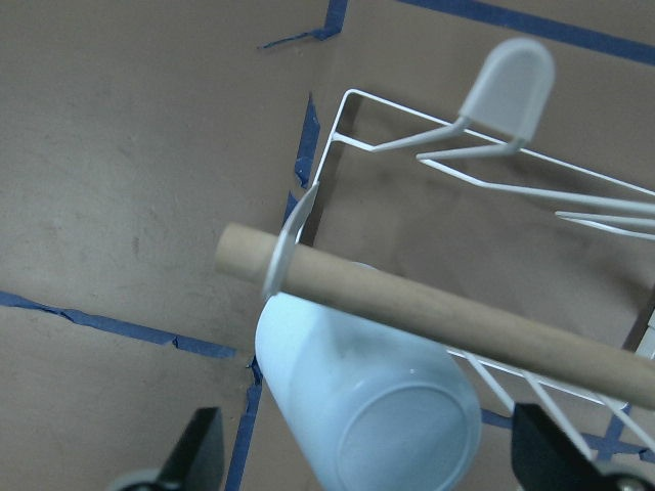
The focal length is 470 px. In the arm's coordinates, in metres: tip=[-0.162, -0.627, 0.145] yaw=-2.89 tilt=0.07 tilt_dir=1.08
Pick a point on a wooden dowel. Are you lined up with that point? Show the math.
Wooden dowel: at (461, 317)
Spot straight below the gripper: (365, 420)
Error right in the picture ≈ 0.024 m
Error up in the picture ≈ 0.045 m
Picture right, in the arm's axes = (cos(yaw), sin(yaw)) = (cos(-2.89), sin(-2.89)) = (-0.969, -0.249)
Picture up, in the arm's axes = (-sin(yaw), cos(yaw)) = (0.249, -0.969)
Move = error right · picture right + error up · picture up = 0.024 · (-0.969, -0.249) + 0.045 · (0.249, -0.969) = (-0.012, -0.050) m
Target = tip + move = (-0.162, -0.627) + (-0.012, -0.050) = (-0.174, -0.677) m
Length of the move = √((-0.012)² + (-0.050)²) = 0.051 m
Lined up (within 0.02 m)? 0.051 ≥ 0.02, so no
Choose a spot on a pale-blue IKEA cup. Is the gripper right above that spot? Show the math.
Pale-blue IKEA cup: at (348, 394)
Spot straight below the gripper: (365, 420)
Error right in the picture ≈ -0.005 m
Error up in the picture ≈ 0.016 m
Picture right, in the arm's axes = (cos(yaw), sin(yaw)) = (cos(-2.89), sin(-2.89)) = (-0.969, -0.249)
Picture up, in the arm's axes = (-sin(yaw), cos(yaw)) = (0.249, -0.969)
Move = error right · picture right + error up · picture up = -0.005 · (-0.969, -0.249) + 0.016 · (0.249, -0.969) = (0.009, -0.014) m
Target = tip + move = (-0.162, -0.627) + (0.009, -0.014) = (-0.153, -0.641) m
Length of the move = √(0.009² + (-0.014)²) = 0.017 m
Lined up (within 0.02 m)? 0.017 < 0.02, so yes
